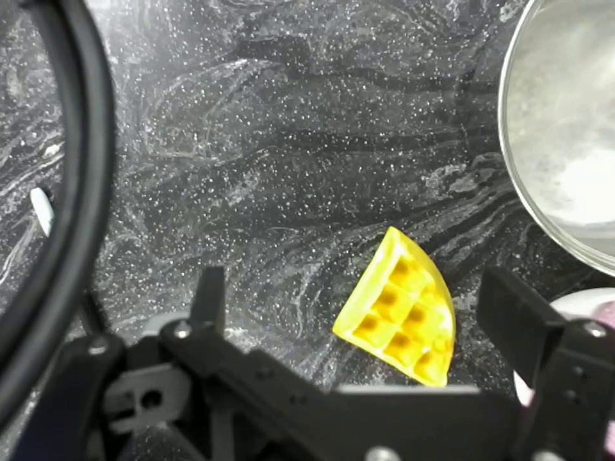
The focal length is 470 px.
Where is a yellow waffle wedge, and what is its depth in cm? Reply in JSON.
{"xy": [409, 314], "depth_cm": 30.4}
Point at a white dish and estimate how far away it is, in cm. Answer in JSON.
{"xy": [579, 303], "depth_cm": 30.1}
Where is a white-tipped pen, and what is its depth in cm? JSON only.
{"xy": [41, 209], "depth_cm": 34.6}
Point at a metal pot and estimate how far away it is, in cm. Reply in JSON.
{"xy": [604, 115], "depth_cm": 29.7}
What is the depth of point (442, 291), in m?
0.302
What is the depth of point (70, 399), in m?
0.091
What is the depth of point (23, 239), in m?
0.359
